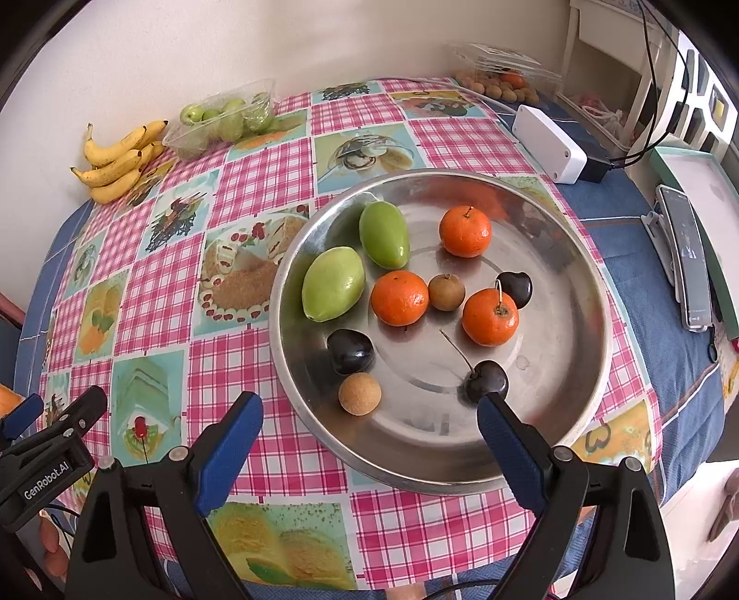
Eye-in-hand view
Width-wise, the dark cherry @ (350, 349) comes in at 2.7 centimeters.
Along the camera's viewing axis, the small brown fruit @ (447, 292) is 17.3 centimeters out.
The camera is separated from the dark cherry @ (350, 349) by 16.9 centimeters.
